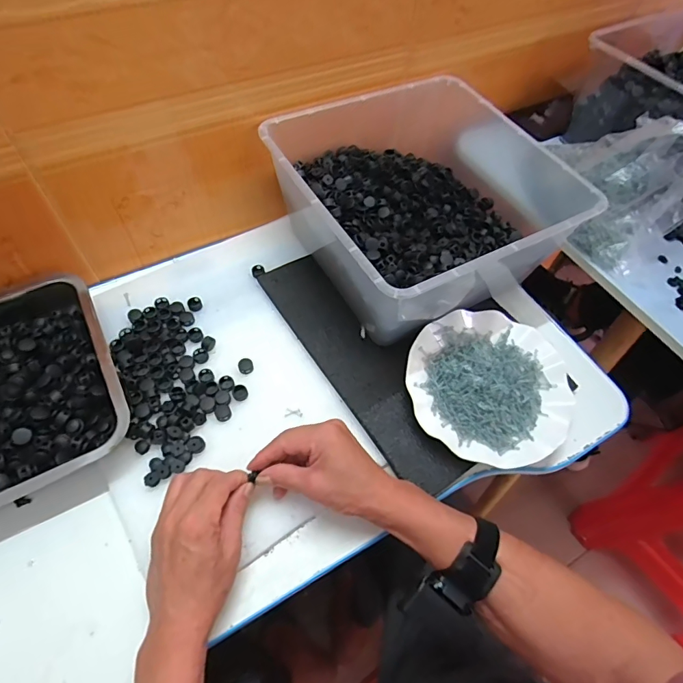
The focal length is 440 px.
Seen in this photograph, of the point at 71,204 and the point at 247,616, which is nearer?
the point at 247,616

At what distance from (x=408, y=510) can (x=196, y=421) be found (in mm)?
240

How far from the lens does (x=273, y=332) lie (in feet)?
1.788

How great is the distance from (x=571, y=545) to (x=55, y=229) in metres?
1.300

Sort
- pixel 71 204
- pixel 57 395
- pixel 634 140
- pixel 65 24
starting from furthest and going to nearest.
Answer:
pixel 634 140
pixel 71 204
pixel 57 395
pixel 65 24

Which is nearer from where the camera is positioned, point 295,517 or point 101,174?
point 295,517

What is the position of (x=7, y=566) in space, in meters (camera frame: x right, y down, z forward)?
(-0.307, 0.207, 0.403)

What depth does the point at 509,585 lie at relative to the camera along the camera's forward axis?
367 mm

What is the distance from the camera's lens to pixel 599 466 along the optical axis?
114.6 centimetres

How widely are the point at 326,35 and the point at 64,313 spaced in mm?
438

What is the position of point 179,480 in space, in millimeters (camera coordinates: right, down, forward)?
(-151, 129, 408)

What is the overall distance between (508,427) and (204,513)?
1.038 feet

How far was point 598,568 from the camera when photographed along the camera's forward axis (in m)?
1.107

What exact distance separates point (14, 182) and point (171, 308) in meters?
0.198

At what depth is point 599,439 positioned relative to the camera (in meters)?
0.511

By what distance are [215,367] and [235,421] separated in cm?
7.0

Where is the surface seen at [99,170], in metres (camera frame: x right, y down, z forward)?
(-0.262, -0.185, 0.474)

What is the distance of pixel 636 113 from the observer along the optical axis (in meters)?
0.612

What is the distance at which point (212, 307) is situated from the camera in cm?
55.7

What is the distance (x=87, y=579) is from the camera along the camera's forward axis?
0.404 m

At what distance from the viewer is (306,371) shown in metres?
0.519

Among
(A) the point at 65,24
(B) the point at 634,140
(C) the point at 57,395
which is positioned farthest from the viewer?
(B) the point at 634,140
